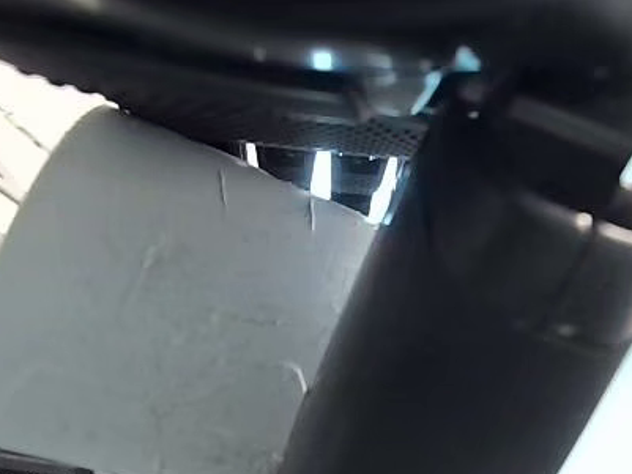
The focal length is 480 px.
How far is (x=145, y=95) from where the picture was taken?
2.53 inches

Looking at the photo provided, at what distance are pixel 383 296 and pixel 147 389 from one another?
0.130 ft

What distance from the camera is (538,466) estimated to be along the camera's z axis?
0.193ft

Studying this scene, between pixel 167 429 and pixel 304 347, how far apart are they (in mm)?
24

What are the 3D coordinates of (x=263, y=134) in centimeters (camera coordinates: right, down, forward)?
(-0.8, -1.5, 7.4)

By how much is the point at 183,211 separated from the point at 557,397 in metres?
0.059

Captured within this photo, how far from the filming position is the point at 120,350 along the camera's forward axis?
74mm

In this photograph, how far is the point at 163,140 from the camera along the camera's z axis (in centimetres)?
7.9

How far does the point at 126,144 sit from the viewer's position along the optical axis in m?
0.077

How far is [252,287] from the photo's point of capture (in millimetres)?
77

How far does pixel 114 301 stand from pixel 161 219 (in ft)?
0.046

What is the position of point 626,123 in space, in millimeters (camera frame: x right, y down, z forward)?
(34, -12, 50)

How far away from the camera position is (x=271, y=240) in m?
0.079

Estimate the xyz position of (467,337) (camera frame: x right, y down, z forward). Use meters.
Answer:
(0.019, 0.012, 0.057)

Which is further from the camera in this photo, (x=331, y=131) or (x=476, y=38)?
(x=331, y=131)

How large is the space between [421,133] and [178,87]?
31mm

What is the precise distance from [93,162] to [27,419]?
39 millimetres

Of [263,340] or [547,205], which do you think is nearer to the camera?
[547,205]

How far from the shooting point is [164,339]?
75 millimetres

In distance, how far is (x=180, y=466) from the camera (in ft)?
0.241

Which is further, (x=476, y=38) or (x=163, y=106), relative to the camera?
(x=163, y=106)
